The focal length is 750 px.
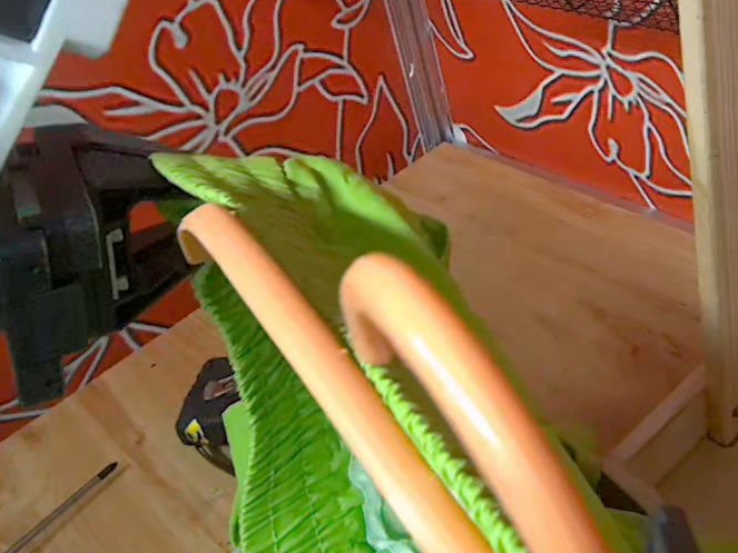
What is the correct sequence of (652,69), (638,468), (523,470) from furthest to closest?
(652,69), (638,468), (523,470)

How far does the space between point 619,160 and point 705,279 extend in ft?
1.226

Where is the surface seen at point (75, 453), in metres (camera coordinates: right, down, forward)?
(-0.227, 0.129, 0.786)

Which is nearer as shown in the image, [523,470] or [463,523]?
[523,470]

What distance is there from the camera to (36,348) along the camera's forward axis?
1.122 ft

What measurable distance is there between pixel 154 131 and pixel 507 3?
1.261 feet

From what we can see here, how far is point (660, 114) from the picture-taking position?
2.371 feet

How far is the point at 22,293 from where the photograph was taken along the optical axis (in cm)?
33.5

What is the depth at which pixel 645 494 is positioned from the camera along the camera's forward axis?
0.489 metres

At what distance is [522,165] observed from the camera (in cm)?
94.1

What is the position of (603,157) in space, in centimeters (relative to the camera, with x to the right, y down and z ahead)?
(26.5, -12.3, 82.6)

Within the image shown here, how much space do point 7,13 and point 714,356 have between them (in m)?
0.432

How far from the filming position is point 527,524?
8.4 cm

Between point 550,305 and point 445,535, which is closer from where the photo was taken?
point 445,535

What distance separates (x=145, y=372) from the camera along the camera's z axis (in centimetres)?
84.2

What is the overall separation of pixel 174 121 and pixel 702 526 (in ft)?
2.077

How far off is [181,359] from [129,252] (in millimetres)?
491

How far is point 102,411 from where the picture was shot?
816mm

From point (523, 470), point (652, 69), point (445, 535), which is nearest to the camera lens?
point (523, 470)

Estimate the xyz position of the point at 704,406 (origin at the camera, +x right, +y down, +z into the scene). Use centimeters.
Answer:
(24.5, 9.4, 53.3)

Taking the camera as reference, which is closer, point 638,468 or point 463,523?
point 463,523

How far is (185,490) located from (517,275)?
0.320 m

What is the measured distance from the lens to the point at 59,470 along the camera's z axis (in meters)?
0.776
